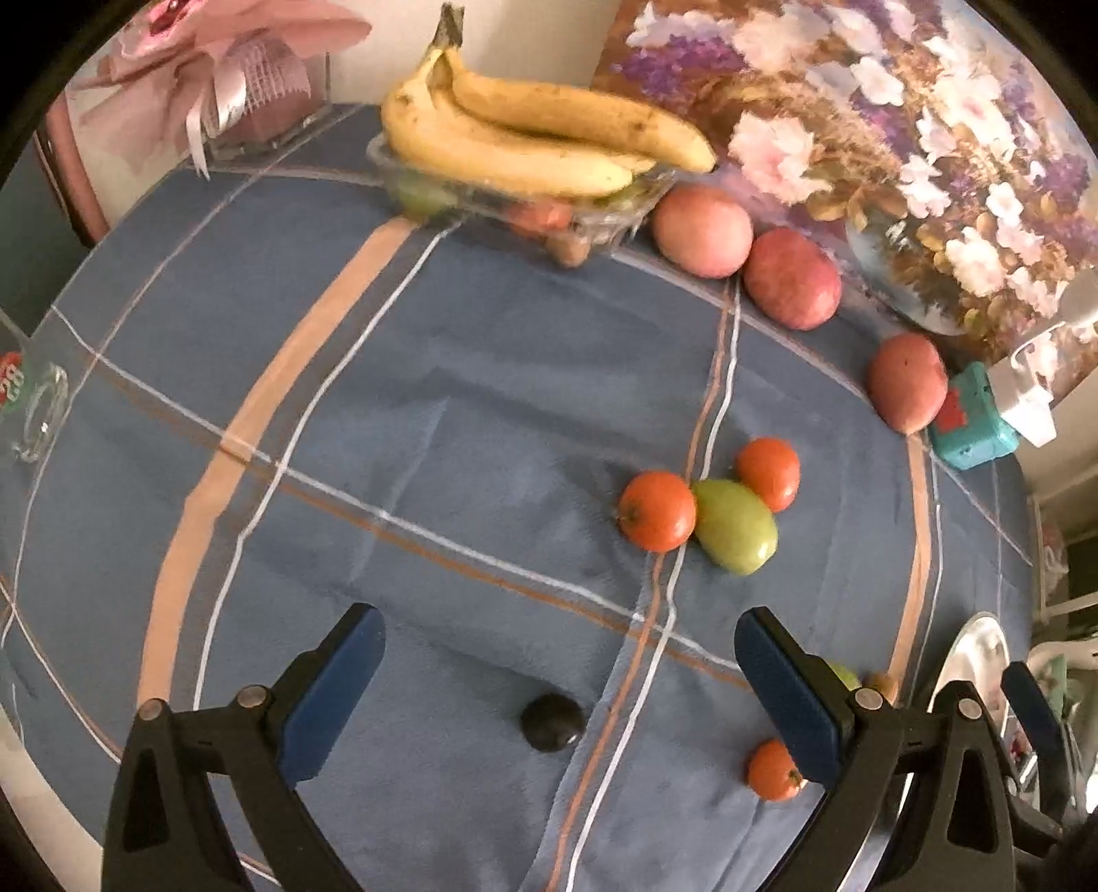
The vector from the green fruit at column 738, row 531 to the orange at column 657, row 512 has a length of 0.041 metres.
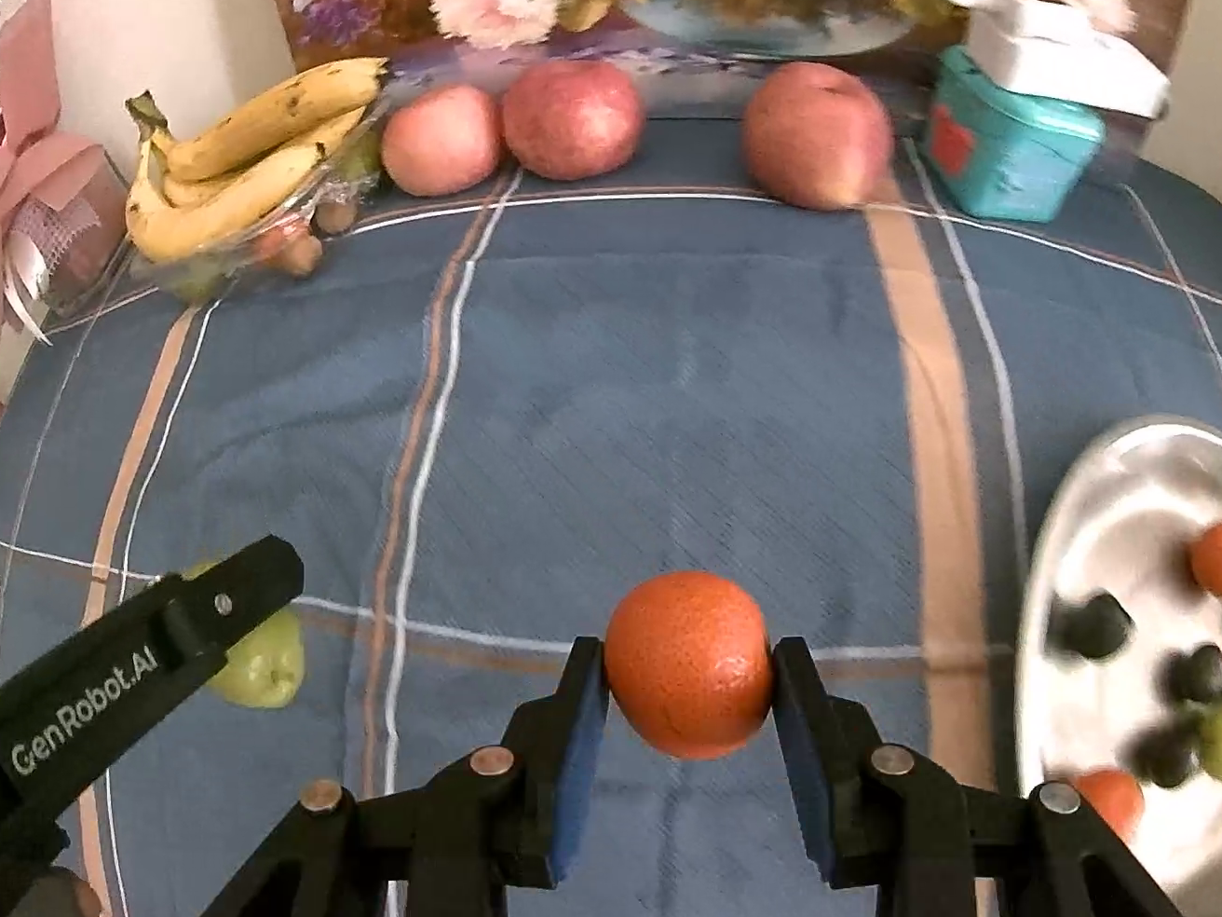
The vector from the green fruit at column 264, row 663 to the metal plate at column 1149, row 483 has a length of 0.330 metres.
